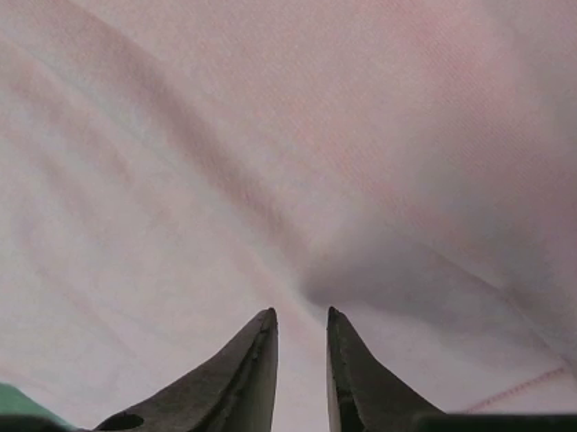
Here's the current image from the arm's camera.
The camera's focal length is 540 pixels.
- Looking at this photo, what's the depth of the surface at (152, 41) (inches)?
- 5.1 inches
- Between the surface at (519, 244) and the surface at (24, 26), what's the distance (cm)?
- 13.1 centimeters
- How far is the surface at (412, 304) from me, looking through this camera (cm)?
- 15.3 centimeters
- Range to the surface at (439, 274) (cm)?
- 14.2 centimeters
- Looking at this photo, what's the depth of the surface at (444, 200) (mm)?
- 127 millimeters
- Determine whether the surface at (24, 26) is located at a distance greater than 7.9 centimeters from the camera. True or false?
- true
